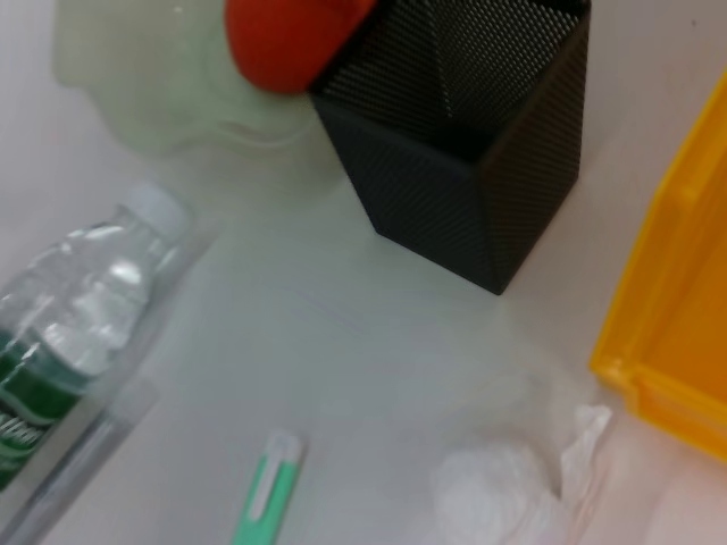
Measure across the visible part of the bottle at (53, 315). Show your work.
True span: about 5.9 cm
Endpoints: (14, 281), (111, 365)
Apparent span = sqrt((111 - 14)^2 + (365 - 281)^2) = 128 px
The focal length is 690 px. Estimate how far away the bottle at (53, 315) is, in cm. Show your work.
Distance from the camera = focal length * true span / apparent span = 690 * 5.9 / 128 = 31.8 cm
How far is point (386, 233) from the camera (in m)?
0.32
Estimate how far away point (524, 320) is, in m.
0.30
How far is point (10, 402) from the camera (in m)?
0.28
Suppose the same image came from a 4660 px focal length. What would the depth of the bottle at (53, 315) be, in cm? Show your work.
Distance from the camera = focal length * true span / apparent span = 4660 * 5.9 / 128 = 214.8 cm
